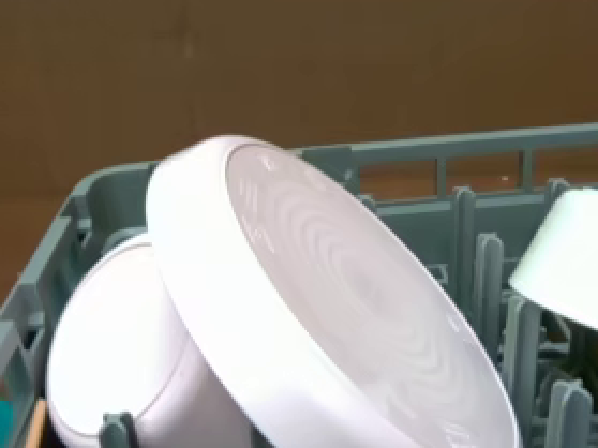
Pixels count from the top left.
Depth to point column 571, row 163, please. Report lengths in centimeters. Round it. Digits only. 44
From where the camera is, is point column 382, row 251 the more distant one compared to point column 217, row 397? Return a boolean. True
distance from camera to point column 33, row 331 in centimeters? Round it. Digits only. 32
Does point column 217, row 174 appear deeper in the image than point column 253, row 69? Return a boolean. False
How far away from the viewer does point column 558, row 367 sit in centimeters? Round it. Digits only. 34
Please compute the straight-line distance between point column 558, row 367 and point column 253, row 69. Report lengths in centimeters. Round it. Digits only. 36
